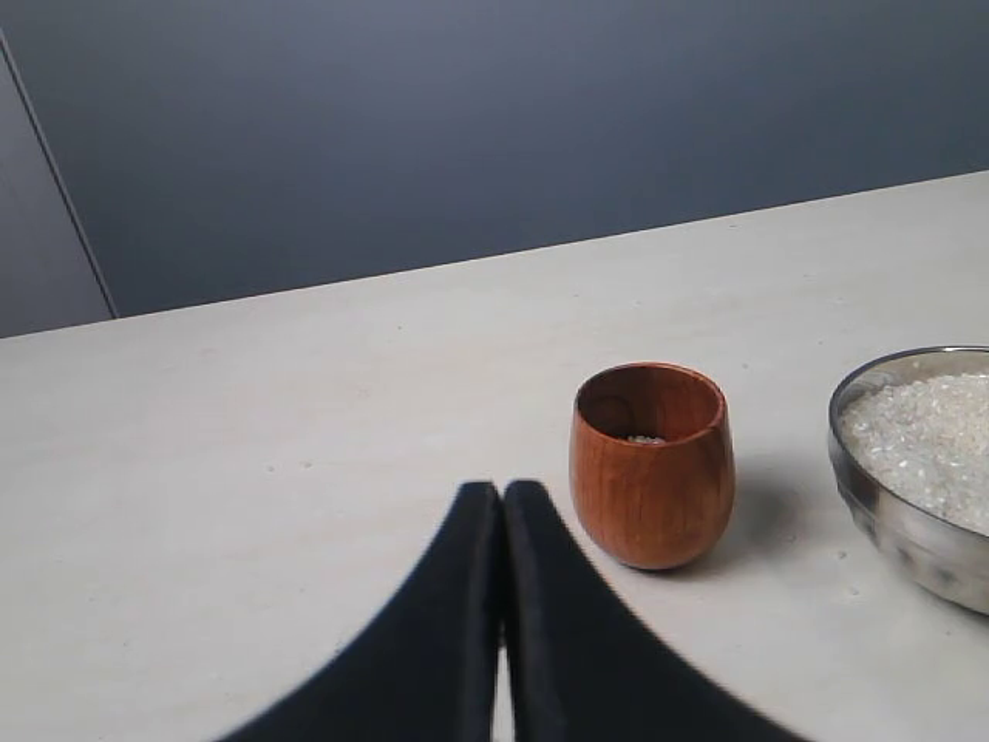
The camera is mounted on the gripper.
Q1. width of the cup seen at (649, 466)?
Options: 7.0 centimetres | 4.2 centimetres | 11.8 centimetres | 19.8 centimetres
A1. 7.0 centimetres

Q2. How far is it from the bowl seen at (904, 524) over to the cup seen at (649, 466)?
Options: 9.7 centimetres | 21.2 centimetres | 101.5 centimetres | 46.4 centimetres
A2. 9.7 centimetres

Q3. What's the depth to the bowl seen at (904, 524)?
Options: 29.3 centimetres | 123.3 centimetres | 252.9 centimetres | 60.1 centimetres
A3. 29.3 centimetres

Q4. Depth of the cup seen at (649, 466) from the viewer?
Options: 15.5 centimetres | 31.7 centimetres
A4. 31.7 centimetres

